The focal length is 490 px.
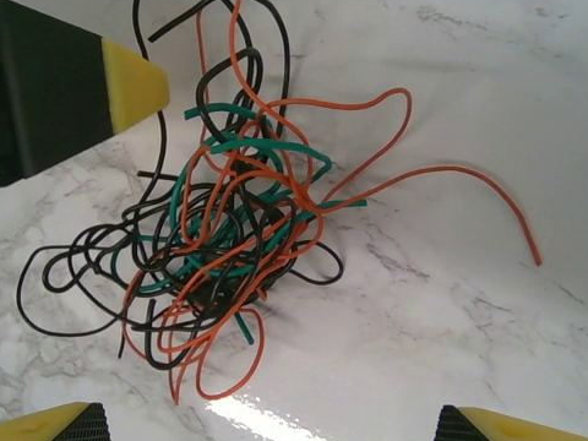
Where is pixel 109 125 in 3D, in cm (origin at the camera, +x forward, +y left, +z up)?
(18.1, 7.0, 3.6)

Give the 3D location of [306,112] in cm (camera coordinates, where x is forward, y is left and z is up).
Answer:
(23.3, -0.6, 5.1)

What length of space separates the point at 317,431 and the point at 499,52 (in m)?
0.176

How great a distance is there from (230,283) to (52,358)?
0.504ft

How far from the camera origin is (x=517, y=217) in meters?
0.188

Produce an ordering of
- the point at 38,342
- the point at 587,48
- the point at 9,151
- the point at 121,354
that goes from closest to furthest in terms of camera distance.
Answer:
the point at 9,151, the point at 587,48, the point at 121,354, the point at 38,342

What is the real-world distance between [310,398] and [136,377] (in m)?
0.104

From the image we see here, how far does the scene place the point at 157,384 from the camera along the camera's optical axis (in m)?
0.251

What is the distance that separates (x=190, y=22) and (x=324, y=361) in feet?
0.645

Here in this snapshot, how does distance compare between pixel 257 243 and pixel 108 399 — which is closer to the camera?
pixel 257 243

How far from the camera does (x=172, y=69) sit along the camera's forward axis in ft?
0.899

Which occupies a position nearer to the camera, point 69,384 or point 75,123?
point 75,123

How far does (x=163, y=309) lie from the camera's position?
25.2 cm

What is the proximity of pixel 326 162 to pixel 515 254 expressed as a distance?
86 mm

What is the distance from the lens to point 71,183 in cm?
29.9

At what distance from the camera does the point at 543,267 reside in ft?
0.599

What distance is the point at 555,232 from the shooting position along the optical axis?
18.2 cm

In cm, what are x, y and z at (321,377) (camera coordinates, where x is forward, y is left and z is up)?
(21.3, -1.2, -7.0)

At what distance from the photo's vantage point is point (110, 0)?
0.303 meters

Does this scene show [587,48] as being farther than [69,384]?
No

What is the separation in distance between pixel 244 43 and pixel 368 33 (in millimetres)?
66

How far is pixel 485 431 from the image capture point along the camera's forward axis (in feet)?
0.250

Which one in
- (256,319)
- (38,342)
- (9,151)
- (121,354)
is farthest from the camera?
(38,342)
